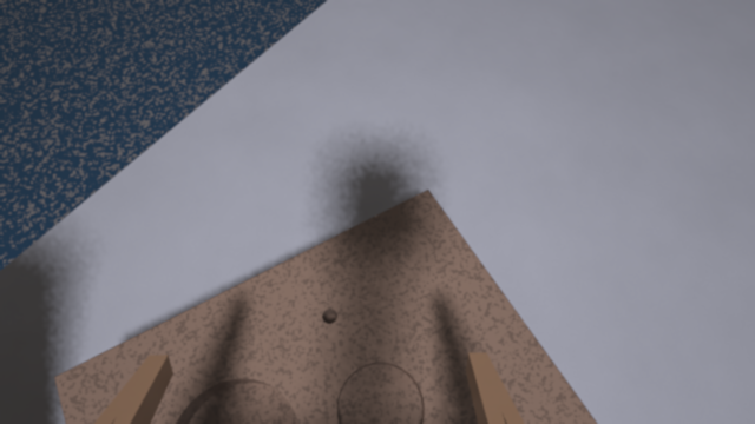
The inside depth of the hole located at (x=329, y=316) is 0.8 cm.
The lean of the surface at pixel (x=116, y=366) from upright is 90 degrees.
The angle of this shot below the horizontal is 63 degrees.
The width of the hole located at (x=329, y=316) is 0.5 cm.
